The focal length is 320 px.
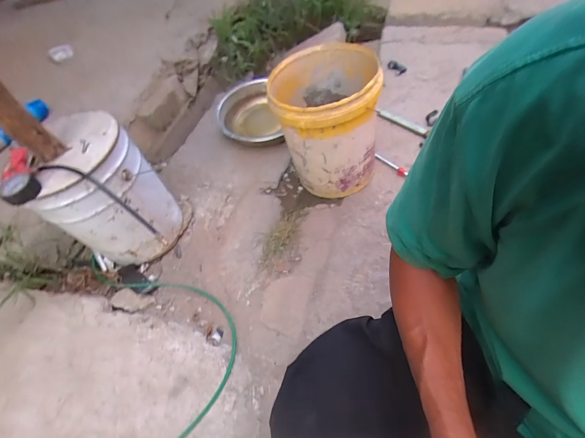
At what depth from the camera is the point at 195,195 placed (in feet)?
3.84

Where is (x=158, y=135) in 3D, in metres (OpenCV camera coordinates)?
(-0.593, -0.373, 1.410)

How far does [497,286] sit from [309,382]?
30.7cm

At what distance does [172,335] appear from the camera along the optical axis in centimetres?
79.2

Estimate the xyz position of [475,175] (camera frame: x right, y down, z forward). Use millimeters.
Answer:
(142, -34, 247)

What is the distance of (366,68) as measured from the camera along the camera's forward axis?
1.03 m

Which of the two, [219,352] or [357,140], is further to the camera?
[357,140]

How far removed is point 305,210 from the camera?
104.5 cm

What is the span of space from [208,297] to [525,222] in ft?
2.72

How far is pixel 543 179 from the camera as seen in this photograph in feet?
0.67

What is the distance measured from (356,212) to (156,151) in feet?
3.08

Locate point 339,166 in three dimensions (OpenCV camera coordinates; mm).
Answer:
(140, -157, 947)

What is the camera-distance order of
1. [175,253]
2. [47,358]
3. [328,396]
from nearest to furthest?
[328,396], [47,358], [175,253]

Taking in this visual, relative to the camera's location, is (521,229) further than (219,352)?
No

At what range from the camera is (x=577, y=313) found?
0.737ft

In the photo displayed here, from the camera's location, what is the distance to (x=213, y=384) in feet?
2.40

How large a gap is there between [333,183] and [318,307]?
15.26 inches

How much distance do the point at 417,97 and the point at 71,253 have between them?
140.7cm

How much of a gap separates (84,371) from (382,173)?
1.00 m

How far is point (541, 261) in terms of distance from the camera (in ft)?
0.76

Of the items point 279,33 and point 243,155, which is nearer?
point 243,155

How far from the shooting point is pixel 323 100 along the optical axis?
1.09 metres

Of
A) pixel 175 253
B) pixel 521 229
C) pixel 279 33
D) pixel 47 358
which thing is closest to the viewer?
pixel 521 229
